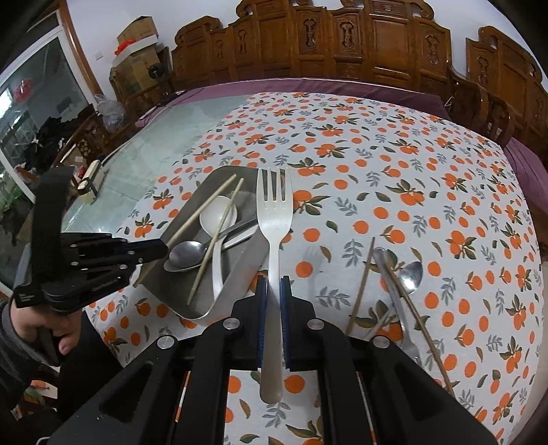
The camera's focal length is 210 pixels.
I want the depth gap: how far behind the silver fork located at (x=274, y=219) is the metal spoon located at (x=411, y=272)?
3.8 cm
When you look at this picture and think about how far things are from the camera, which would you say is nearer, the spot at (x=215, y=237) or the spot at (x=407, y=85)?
the spot at (x=215, y=237)
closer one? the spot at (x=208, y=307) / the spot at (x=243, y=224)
the spot at (x=208, y=307)
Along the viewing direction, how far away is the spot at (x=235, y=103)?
60.7 cm
